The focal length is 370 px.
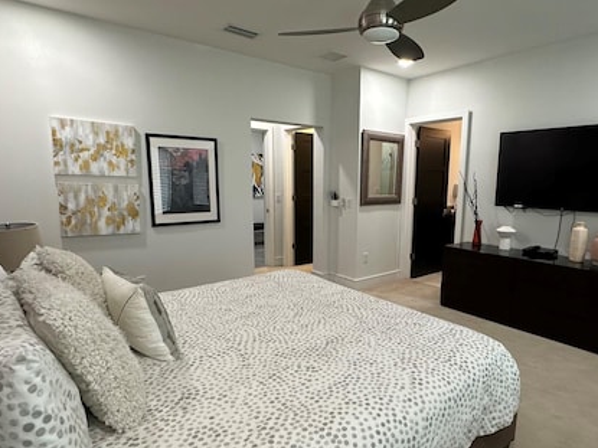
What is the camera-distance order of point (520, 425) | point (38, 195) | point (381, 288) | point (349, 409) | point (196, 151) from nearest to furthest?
1. point (349, 409)
2. point (520, 425)
3. point (38, 195)
4. point (196, 151)
5. point (381, 288)

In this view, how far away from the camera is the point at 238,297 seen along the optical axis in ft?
7.53

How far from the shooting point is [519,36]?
10.6ft

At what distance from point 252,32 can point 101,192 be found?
1966 mm

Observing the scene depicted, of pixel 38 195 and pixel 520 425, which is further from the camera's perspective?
pixel 38 195

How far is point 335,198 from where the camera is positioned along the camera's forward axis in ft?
15.9

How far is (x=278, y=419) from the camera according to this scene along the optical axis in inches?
44.3

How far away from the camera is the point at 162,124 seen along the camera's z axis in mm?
3718

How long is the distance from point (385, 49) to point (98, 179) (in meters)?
2.98

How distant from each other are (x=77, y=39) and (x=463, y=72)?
12.6 ft

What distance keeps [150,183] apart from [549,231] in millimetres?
3980

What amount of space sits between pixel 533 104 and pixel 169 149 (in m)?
3.67

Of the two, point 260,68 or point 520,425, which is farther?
point 260,68

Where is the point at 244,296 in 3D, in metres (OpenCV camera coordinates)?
(-0.32, 0.46, 2.32)

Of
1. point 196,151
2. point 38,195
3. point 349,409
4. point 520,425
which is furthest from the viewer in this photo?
point 196,151

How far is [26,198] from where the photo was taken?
3230 mm

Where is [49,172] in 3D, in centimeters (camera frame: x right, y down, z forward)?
(-203, -41, 330)

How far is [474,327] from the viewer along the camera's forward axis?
3.26 meters

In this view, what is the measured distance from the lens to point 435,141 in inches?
201

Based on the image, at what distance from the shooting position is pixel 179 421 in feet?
3.78

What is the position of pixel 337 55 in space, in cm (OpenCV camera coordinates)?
(45, -178, 397)

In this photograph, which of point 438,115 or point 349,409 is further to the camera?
point 438,115

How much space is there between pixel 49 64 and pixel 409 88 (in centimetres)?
382
